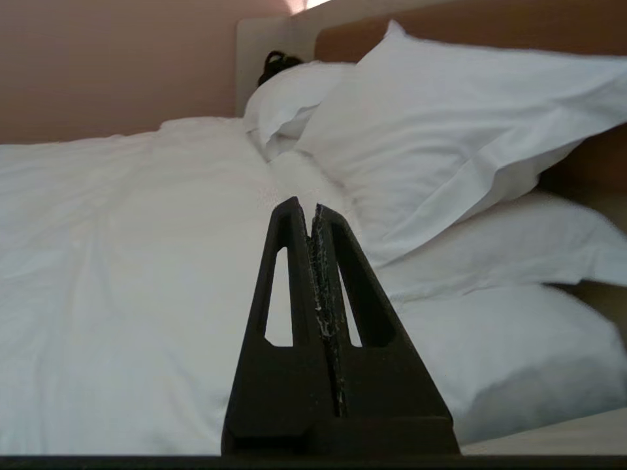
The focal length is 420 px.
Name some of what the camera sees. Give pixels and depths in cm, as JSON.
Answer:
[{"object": "duvet", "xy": [56, 261], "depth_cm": 67.4}]

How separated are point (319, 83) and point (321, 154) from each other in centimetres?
40.1

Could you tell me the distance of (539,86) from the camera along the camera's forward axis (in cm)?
58.2

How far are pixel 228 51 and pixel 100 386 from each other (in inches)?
93.94

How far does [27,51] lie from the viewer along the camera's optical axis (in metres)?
2.110

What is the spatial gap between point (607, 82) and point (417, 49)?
377 mm

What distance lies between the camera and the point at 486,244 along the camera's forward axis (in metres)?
0.630

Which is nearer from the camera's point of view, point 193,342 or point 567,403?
point 193,342

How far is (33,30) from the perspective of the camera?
81.87 inches

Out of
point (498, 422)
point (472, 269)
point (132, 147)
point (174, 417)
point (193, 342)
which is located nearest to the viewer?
point (174, 417)

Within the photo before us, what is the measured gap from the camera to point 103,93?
2.316m

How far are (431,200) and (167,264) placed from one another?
0.369 metres

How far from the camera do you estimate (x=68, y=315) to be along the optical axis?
0.505 meters

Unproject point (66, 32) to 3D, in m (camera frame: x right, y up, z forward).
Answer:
(-1.305, 1.074, 2.131)

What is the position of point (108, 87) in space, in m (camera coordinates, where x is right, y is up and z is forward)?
(-1.164, 0.842, 2.312)

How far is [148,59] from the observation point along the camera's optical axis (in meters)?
2.315

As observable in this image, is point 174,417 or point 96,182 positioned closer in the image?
point 174,417

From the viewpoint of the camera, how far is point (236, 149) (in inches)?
48.17
